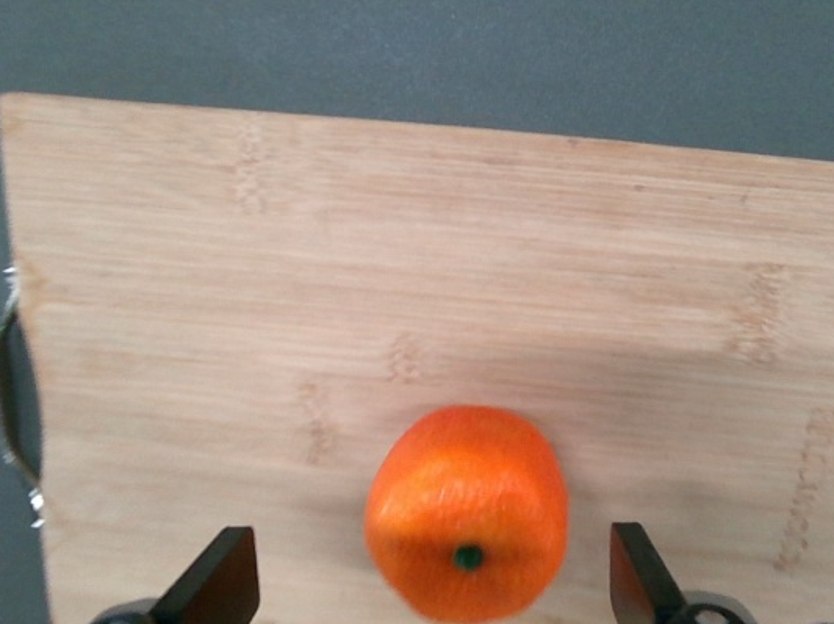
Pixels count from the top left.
the wooden board at (258, 290) left or right of hand:
Left
up-down alignment to the wooden board at (258, 290), tool frame:
Up by 7.3 cm
three-part TCP move to the orange at (467, 496):
Right by 0.8 cm, then up by 1.3 cm, then forward by 1.7 cm
forward reach from the fingertips to the wooden board at (258, 290):
6.3 cm
